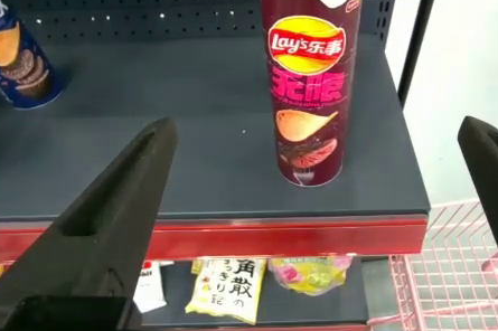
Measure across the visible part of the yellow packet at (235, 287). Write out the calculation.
Real size ≈ 12.3 cm
Endpoints: (196, 281), (260, 292)
Size in pixels = √((260 − 196)² + (292 − 281)²) = 65 px
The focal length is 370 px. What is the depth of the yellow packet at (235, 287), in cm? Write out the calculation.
Depth = focal length × real size / size in pixels = 370 × 12.3 / 65 = 70.0 cm
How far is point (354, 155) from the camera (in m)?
0.380
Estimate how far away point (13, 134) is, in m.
0.426
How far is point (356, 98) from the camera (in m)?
0.437
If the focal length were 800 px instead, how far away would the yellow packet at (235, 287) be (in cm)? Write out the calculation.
Depth = focal length × real size / size in pixels = 800 × 12.3 / 65 = 151.4 cm
